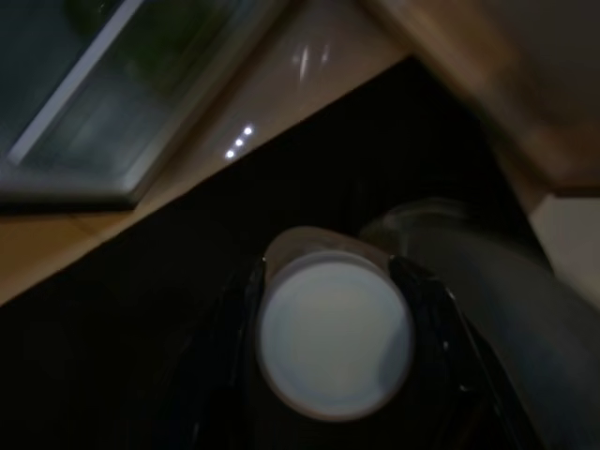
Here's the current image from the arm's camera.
The vector from the surface at 321,285 to the round white-topped container at 335,343 has a length of 13 millimeters.
Between the surface at 509,409 and the round white-topped container at 335,343, the nearer to the camera turns out to be the surface at 509,409.
The range from the camera to the surface at 444,377 is 68 millimeters.
From the lens, the surface at 251,350 is about 77 millimeters away.
Relative to the camera, the surface at 193,404 sits at a depth of 62 millimeters.
The surface at 242,288 is at a depth of 88 millimeters.
Seen from the camera, the surface at 321,285 lies at a depth of 85 millimeters.
From the viewpoint of this photo, the surface at 376,407 is 80 millimeters away.
